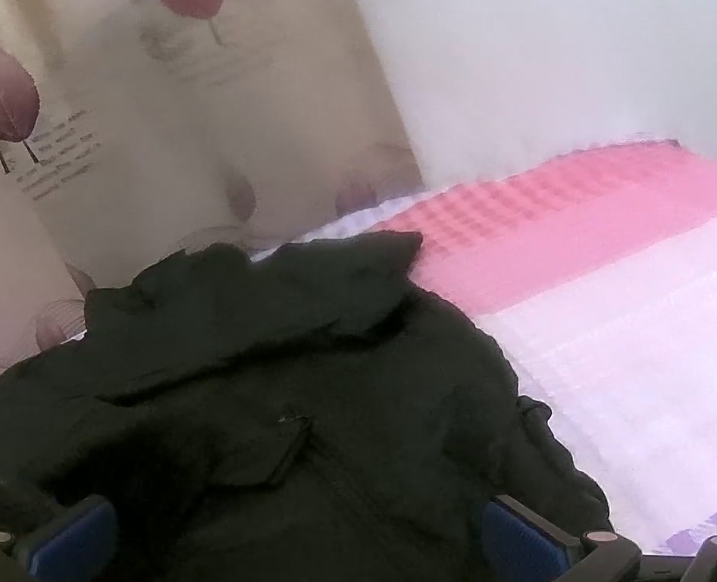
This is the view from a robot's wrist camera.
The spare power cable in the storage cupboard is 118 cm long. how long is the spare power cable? The spare power cable is 118 cm long.
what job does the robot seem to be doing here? probably handling or folding clothes
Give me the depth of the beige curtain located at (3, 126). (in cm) Approx. 59.8 cm
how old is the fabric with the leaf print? can't tell from a photo
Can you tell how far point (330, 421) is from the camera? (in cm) Approx. 33.5 cm
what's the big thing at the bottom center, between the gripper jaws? a dark collared garment
